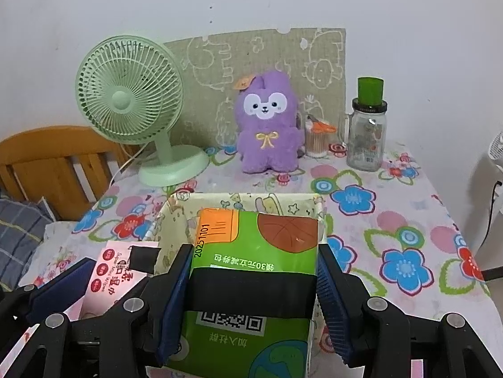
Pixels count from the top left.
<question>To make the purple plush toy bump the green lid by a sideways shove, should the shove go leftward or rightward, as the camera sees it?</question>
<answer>Rightward</answer>
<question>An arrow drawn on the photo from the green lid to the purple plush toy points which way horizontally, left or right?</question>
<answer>Left</answer>
